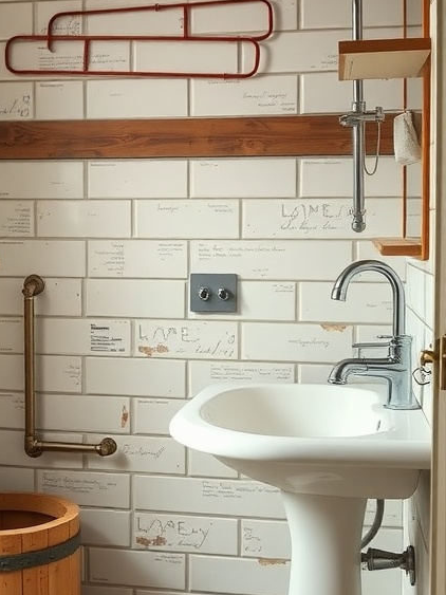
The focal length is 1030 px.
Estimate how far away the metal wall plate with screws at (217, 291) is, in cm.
306.2
